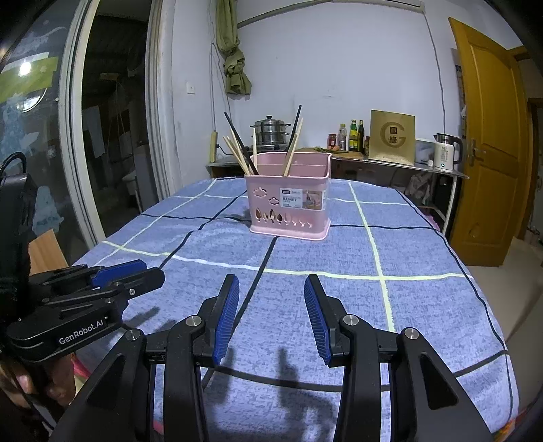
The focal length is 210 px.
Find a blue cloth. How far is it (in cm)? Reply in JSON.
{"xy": [393, 276], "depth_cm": 24.7}
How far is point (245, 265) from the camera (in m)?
0.301
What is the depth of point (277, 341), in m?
0.184
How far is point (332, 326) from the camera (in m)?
0.075
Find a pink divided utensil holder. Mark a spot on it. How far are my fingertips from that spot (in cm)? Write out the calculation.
Where the fingertips would meet: at (271, 286), depth ≈ 12.9 cm
Pink divided utensil holder: at (285, 206), depth ≈ 35.5 cm
Forward = object depth − fingertip depth = 35.5 − 12.9 = 22.6 cm
Right of the fingertips ≈ 2.6 cm
Down from the fingertips ≈ -7.3 cm
Straight-line distance = √(forward² + right² + down²) = √(22.6² + 2.6² + (-7.3)²) = 23.9 cm
